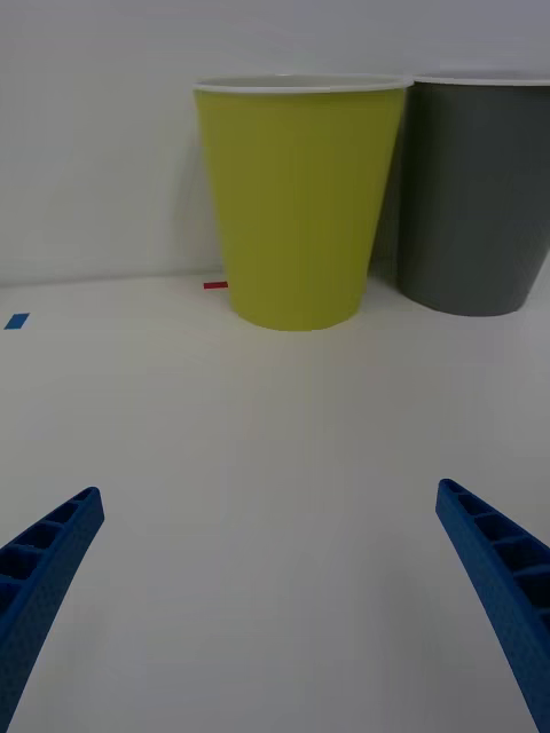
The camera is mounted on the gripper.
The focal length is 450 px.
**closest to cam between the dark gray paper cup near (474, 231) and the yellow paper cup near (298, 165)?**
the yellow paper cup

